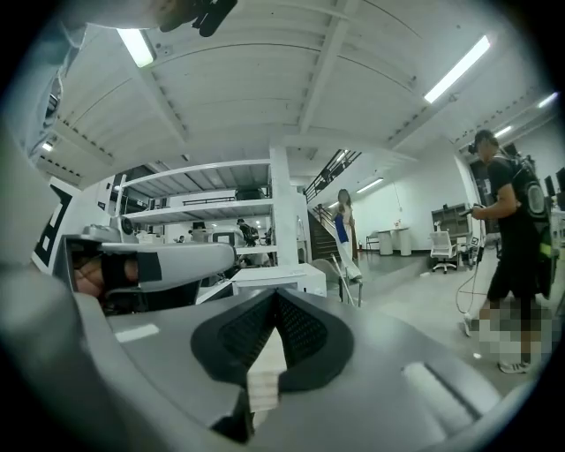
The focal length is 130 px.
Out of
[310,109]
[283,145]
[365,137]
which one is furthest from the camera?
[365,137]

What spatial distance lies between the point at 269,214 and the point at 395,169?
153.49 inches

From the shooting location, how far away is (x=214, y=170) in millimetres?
1260

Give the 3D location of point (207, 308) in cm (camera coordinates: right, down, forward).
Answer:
(-4.3, 5.0, 6.6)

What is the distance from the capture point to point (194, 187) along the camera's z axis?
5.118 ft

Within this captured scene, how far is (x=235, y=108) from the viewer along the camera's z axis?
143.7 cm

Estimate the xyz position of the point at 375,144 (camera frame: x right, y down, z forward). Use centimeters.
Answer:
(188.3, -158.2, 207.8)

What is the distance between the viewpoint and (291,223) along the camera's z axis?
1594 millimetres

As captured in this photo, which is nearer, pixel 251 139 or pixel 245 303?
pixel 245 303

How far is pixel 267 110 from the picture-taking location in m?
1.563

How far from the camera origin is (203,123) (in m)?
1.557

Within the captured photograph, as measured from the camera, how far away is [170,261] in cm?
7.0

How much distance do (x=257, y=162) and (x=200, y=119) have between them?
1.353 metres

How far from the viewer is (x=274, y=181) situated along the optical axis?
120.4cm

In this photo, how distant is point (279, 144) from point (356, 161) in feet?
8.116

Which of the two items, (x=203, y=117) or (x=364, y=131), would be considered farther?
(x=364, y=131)

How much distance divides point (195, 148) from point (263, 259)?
2.199 m
